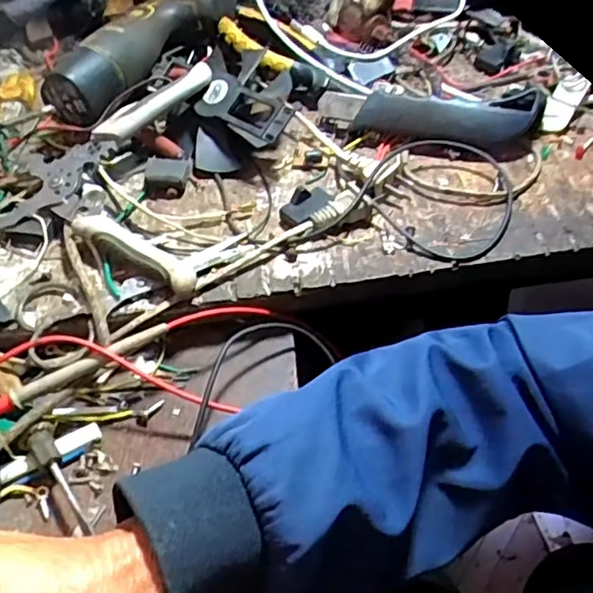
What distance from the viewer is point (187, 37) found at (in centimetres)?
53.9

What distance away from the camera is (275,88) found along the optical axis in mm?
463

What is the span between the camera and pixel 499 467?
0.311m

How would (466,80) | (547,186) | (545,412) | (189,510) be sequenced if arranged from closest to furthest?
(189,510)
(545,412)
(547,186)
(466,80)

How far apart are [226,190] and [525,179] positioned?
0.215 m

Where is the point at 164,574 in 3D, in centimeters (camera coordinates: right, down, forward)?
(-5.0, 10.6, 23.7)

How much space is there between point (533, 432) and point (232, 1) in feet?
1.475

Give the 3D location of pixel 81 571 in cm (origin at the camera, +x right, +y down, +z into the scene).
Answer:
(-8.0, 10.3, 23.3)

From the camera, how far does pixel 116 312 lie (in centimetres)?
38.9

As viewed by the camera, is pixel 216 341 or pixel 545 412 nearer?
pixel 545 412

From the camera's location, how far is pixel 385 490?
11.41 inches

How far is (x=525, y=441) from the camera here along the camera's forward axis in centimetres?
31.2

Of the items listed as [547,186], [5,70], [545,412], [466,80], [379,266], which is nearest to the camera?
[545,412]

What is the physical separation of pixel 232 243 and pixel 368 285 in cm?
9.4

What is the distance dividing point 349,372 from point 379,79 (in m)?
0.302

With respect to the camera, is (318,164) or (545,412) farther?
(318,164)

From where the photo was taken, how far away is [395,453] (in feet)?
0.963

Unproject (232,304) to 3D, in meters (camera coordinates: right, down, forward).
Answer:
(-0.040, 0.005, 0.390)

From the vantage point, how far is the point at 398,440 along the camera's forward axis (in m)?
0.294

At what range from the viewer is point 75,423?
0.372 metres

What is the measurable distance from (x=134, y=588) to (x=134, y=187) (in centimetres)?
30.6

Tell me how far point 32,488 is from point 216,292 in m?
0.153

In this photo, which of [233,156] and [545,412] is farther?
[233,156]
